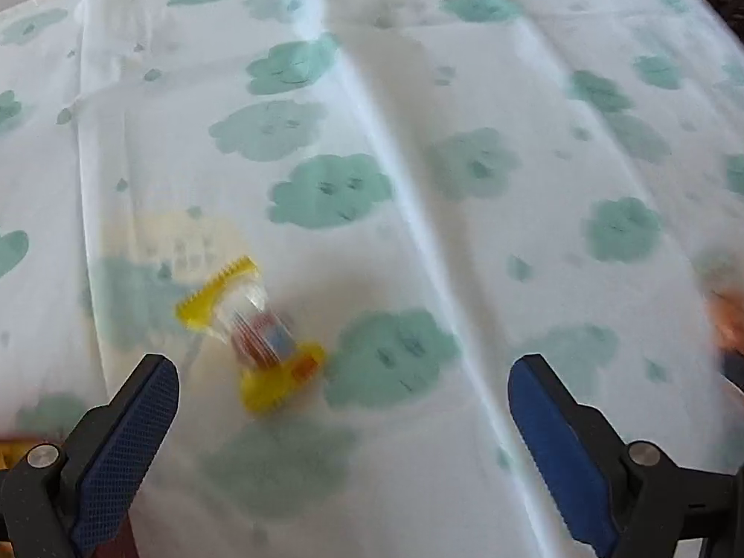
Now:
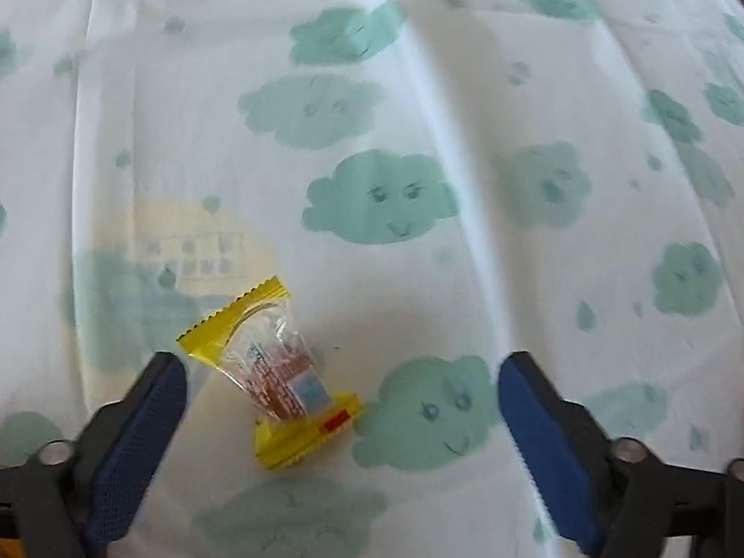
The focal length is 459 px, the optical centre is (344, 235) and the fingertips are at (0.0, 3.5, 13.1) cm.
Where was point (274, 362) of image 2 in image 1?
[250, 321]
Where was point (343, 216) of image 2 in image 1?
[300, 209]
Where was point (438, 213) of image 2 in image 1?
[377, 198]
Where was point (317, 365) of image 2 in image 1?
[286, 323]
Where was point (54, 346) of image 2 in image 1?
[77, 336]
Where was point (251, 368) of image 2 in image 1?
[233, 328]
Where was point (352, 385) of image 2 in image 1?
[316, 338]
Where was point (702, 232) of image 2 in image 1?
[635, 188]
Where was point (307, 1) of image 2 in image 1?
[259, 41]
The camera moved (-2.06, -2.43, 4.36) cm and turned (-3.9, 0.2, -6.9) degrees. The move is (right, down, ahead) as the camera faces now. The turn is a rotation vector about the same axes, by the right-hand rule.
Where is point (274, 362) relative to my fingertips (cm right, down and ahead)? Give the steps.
Same point in image 1: (250, 321)
Lens distortion: small
Corrected for the turn = (250, 321) rotated by (3.9, -0.2, 6.9) degrees = (242, 277)
Disparity in y = 277 - 362 = -85 px
Pixels from centre = 277 - 235 = 42 px
Depth = (focal length * move down - pixels from centre * move ahead) / disparity = (459 * (-2.43) - 42 * 4.36) / (-85) = (-1115.37 - 183.12) / (-85) = -1298.49 / (-85) = 15.3 cm
Right of the camera ≈ -2.4 cm
Down from the camera ≈ 4.4 cm
Offset = (right, down, depth) - fingertips = (-2.4, 4.4, 15.3) - (0.0, 3.5, 13.1) = (-2.4, 0.9, 2.2) cm
Between the fingers? no
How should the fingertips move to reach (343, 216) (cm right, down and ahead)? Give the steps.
Same point in image 1: (300, 209)
Lens distortion: small
Corrected for the turn = (300, 209) rotated by (3.9, -0.2, 6.9) degrees = (303, 172)
Disparity in y = 172 - 216 = -44 px
Pixels from centre = 172 - 235 = -63 px
Depth = (focal length * move down - pixels from centre * move ahead) / disparity = (459 * (-2.43) - (-63) * 4.36) / (-44) = (-1115.37 - (-274.68)) / (-44) = -840.69 / (-44) = 19.1 cm
Right of the camera = (x - centre x) * depth / focal length = (343 - 344) * 19.1 / 459 = 0.0 cm
Down from the camera = (y - centre y) * depth / focal length = (216 - 235) * 19.1 / 459 = -0.8 cm
Offset = (right, down, depth) - fingertips = (0.0, -0.8, 19.1) - (0.0, 3.5, 13.1) = (0.0, -4.3, 6.0) cm
Between the fingers? no
